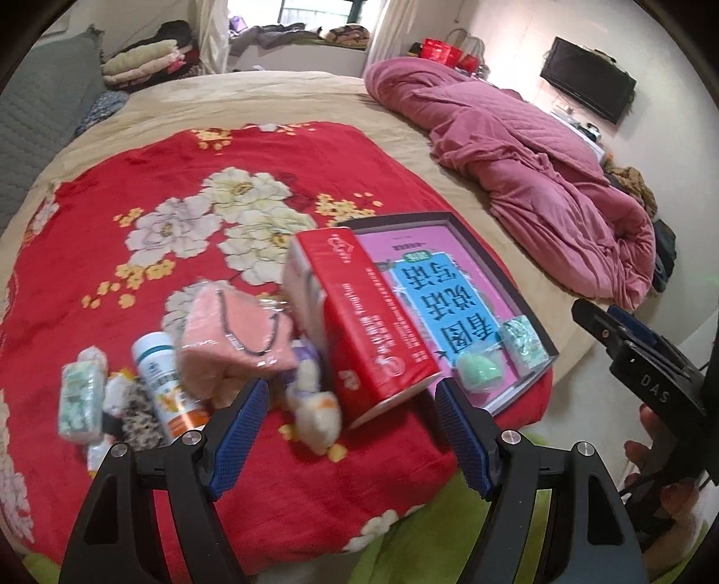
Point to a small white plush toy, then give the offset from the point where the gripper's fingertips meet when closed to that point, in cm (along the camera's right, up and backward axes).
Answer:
[314,404], offset (-3.0, -3.9, -6.9)

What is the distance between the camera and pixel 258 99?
77.1 cm

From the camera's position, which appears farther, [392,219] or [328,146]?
[328,146]

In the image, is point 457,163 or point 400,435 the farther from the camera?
point 457,163

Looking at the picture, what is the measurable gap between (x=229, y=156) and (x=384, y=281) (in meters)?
0.452

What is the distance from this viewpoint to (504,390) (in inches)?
11.77

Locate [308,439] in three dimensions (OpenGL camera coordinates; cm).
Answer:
(-3.6, -10.3, -19.8)

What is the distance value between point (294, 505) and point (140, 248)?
15.08 inches

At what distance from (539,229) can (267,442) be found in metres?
0.588

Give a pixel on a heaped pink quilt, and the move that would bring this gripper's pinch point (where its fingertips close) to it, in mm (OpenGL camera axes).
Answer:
(530, 170), offset (398, 343, -348)

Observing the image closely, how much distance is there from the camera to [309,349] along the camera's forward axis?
9.35 inches

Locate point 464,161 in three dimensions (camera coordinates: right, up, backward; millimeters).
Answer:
(275, 365, -588)

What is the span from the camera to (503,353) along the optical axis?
0.336 m

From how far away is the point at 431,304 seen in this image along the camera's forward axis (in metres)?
0.355

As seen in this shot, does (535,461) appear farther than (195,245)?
No

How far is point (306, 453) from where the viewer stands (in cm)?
21.7

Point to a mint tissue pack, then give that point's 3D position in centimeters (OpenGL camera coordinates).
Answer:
[523,342], at (22.4, -4.6, -31.7)

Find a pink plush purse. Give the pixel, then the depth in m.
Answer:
(234, 341), 0.200 m

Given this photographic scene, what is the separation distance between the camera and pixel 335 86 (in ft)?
3.461

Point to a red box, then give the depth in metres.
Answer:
(374, 328), 0.220 metres

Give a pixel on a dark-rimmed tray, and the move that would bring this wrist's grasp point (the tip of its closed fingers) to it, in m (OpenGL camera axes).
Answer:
(454, 219), offset (0.175, 0.188, -0.317)

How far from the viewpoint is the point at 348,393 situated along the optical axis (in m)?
0.214
